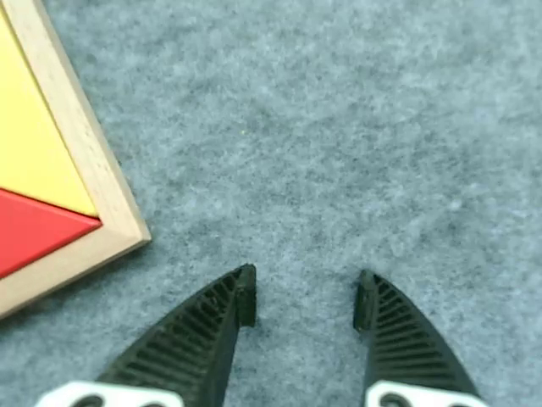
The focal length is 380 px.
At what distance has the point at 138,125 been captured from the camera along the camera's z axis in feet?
0.419

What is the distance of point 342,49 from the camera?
12.6 cm

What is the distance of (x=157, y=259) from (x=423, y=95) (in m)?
0.101

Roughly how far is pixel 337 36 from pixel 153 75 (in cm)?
6.3

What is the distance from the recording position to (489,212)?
0.396 ft

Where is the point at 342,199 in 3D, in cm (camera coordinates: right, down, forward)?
(2.0, -0.1, 12.3)

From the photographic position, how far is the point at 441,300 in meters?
0.120

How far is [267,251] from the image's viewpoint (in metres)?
0.123

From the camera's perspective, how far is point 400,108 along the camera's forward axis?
0.406ft

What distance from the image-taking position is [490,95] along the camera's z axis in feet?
0.403

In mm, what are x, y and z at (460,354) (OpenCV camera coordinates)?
(56, 46, 119)

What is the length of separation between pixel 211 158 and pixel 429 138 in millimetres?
71

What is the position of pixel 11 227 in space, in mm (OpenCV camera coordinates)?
(-83, 7, 118)

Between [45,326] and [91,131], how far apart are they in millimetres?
65

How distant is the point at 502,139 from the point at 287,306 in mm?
87

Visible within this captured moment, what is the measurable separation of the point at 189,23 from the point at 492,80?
101mm

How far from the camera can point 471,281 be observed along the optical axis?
0.120 metres

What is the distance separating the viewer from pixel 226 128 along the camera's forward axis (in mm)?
126
